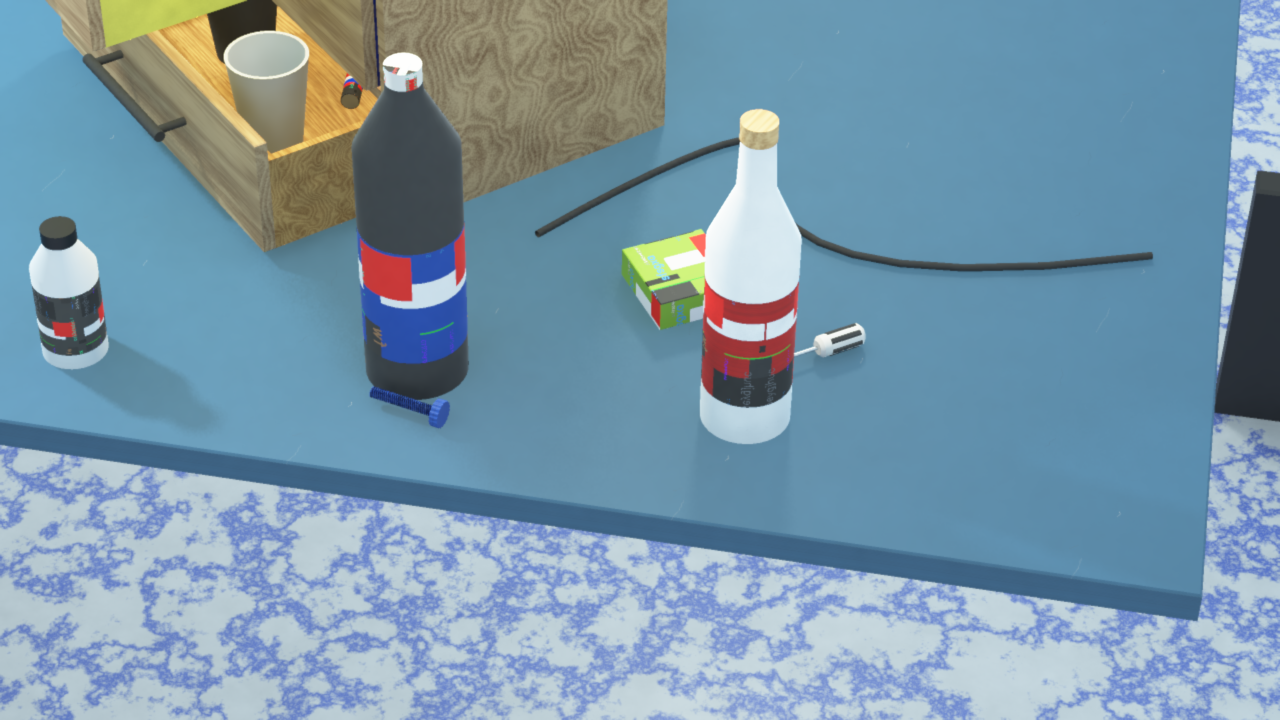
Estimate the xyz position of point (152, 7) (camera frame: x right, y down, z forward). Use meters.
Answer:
(-0.395, -0.286, 2.300)

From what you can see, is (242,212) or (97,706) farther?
(97,706)

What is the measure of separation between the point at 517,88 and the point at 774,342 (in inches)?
16.44

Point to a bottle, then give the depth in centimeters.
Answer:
(750, 297), 225.1 centimeters

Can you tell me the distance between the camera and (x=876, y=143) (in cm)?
267.9

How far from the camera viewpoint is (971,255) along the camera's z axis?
2.550 metres

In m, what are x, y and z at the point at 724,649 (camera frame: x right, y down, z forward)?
(0.100, 0.343, 3.363)

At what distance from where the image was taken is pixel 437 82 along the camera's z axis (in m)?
2.498

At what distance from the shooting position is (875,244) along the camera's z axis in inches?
100.79

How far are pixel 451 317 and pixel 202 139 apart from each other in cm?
34.8

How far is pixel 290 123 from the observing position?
2.594 metres

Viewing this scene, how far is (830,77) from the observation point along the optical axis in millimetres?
2761

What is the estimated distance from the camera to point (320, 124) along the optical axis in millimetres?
2664

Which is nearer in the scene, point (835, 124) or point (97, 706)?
point (835, 124)

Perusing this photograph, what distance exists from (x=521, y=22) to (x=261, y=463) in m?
0.473

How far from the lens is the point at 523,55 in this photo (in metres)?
2.540

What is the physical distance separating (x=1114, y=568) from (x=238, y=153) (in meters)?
0.839

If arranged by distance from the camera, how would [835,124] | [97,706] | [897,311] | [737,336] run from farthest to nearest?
1. [97,706]
2. [835,124]
3. [897,311]
4. [737,336]
